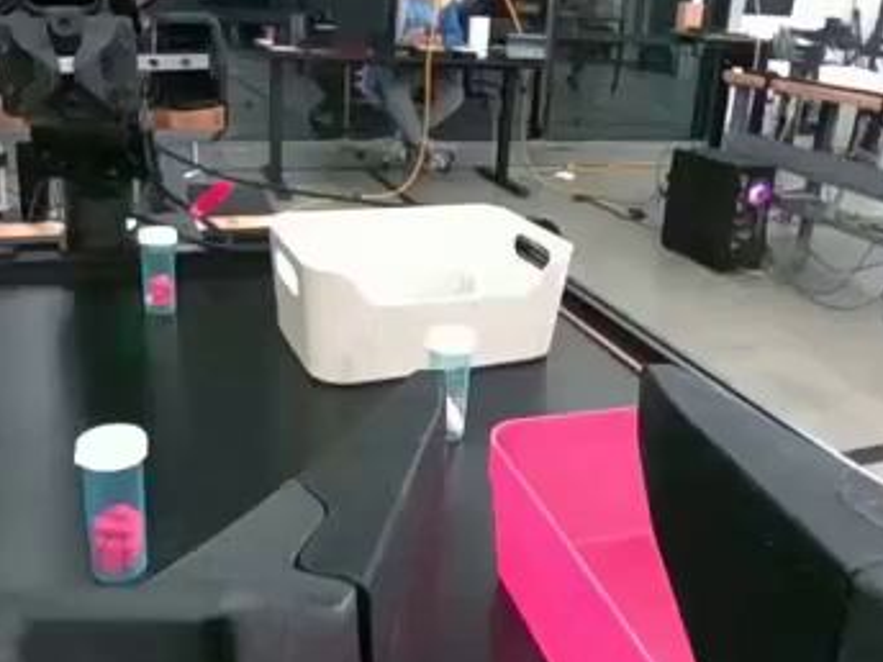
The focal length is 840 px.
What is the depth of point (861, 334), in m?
3.217
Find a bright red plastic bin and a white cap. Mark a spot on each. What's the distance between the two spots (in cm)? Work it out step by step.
Bright red plastic bin: pixel (578, 558), depth ≈ 28.7 cm
White cap: pixel (111, 445), depth ≈ 34.0 cm
Gap across the image ≈ 18.7 cm
Depth gap = 34.0 − 28.7 = 5.3 cm
Total distance = √(gap across the image² + depth gap²) = √(18.7² + 5.3²) = 19.4 cm
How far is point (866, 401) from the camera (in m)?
2.648
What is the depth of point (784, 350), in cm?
302.7
